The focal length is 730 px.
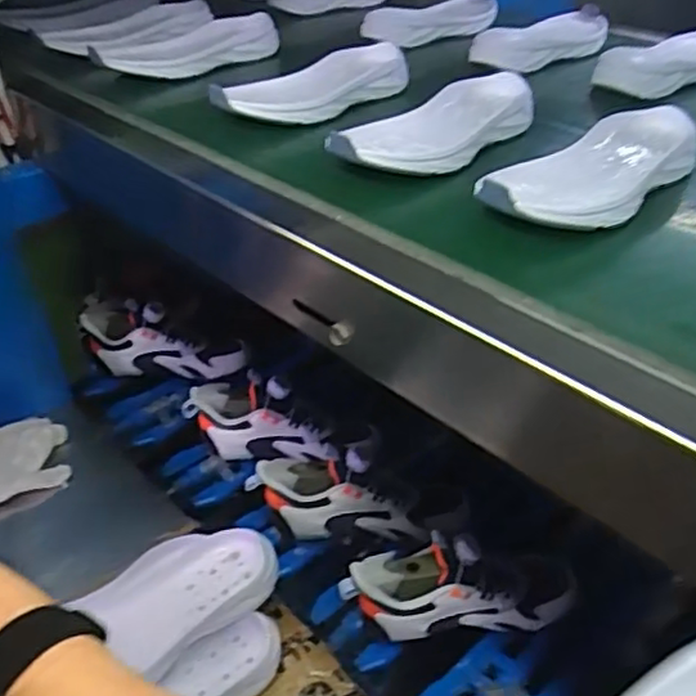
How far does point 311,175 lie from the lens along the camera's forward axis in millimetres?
610

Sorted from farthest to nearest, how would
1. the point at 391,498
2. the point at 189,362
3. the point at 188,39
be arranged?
1. the point at 189,362
2. the point at 188,39
3. the point at 391,498

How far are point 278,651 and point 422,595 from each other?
136mm

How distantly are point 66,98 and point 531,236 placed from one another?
520mm

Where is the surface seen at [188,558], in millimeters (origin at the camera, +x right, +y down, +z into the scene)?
(-146, 194, 679)

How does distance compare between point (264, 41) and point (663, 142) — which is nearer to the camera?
point (663, 142)

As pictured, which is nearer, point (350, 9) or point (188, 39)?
point (188, 39)

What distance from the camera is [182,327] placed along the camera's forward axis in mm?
1078

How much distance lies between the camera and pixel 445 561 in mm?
650

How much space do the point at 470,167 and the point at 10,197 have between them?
1.724 ft

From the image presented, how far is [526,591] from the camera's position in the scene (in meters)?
0.682

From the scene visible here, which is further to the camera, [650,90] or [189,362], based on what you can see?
[189,362]

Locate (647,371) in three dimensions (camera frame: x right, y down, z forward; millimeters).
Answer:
(151, 12, 359)

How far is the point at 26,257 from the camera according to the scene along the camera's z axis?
2.840 feet

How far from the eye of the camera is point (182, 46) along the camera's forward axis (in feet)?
2.725

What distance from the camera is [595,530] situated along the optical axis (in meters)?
0.729

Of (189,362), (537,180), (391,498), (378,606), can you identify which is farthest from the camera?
(189,362)

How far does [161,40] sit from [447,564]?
665 mm

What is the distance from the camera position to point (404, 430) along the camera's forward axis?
34.47 inches

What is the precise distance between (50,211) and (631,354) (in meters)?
0.692

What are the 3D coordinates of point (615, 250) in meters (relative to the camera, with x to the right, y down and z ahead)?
(0.182, -0.066, 0.483)

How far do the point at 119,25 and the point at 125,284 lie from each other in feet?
1.183

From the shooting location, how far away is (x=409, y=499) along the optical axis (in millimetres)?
760
